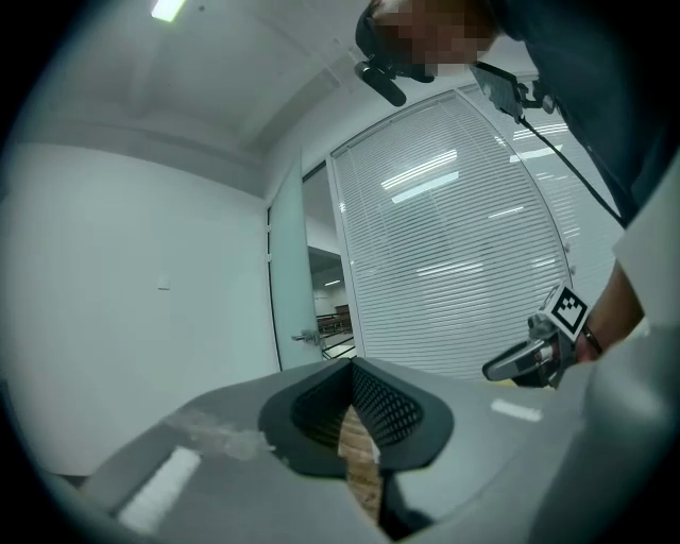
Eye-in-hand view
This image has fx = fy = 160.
1. Estimate depth: the surface at x=292, y=165. Use millimetres.
1070 mm, roughly.
2. Camera-to-surface at x=408, y=233 range? Use millimetres.
It's roughly 792 mm from the lens.
3. Please determine how far apart the surface at x=336, y=211 and the surface at x=222, y=270 are. Use millimetres.
1060 mm
4. Between the surface at x=305, y=341 and the surface at x=198, y=245, which is further from where the shot was taken?
The surface at x=198, y=245 is the more distant one.
5. Give me the direct distance from the surface at x=198, y=245 to the surface at x=472, y=375. Use millimetres.
Around 1977 mm.
